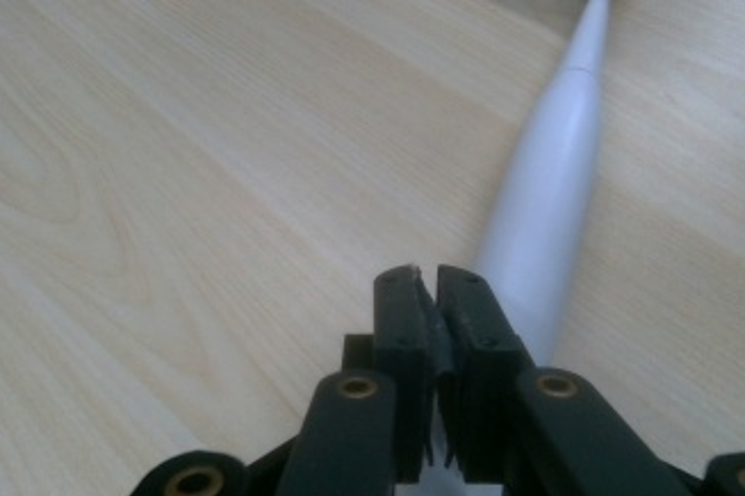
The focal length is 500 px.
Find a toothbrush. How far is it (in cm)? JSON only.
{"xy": [529, 246], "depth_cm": 12.8}
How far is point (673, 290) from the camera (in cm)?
14.0
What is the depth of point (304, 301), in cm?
14.4
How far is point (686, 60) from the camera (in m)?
0.183
